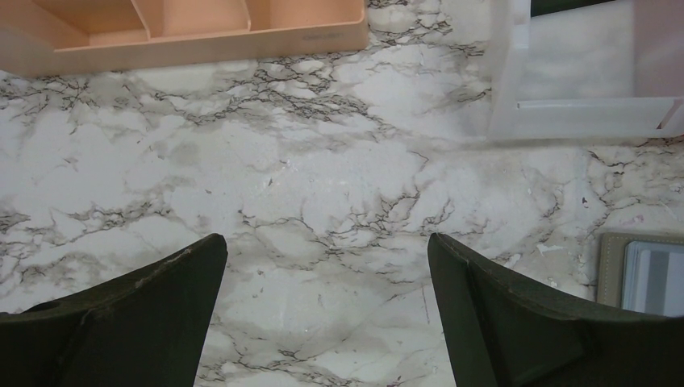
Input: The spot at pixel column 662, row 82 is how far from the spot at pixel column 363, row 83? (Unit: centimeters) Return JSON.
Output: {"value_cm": 20.0}
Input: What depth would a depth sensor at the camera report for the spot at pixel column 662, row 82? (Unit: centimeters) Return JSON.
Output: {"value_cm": 22.4}
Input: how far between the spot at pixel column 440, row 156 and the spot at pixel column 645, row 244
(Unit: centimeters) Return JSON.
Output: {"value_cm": 15.0}
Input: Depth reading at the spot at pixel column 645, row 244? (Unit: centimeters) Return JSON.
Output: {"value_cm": 23.6}
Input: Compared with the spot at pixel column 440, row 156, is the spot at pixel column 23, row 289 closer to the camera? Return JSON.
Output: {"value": false}
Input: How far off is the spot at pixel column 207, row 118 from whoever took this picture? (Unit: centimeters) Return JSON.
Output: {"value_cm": 29.7}
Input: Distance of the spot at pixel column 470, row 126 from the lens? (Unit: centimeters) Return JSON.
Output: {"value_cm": 26.8}
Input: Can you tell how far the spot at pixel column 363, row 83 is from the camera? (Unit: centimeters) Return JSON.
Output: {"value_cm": 28.0}
